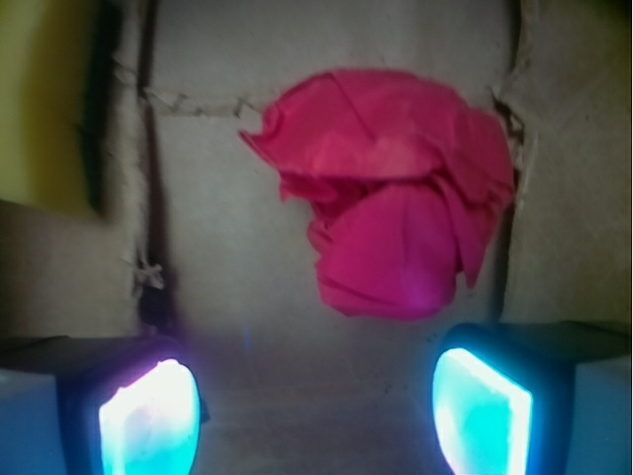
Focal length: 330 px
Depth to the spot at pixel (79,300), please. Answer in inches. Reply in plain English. About 3.8 inches.
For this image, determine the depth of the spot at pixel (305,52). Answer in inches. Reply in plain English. The camera is 3.4 inches from the spot at pixel (305,52).
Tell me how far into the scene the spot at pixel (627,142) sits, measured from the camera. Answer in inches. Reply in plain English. Depth: 3.4 inches.
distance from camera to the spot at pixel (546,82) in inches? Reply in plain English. Roughly 3.3 inches from the viewpoint.
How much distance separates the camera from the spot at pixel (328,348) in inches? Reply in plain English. I'd estimate 3.9 inches.
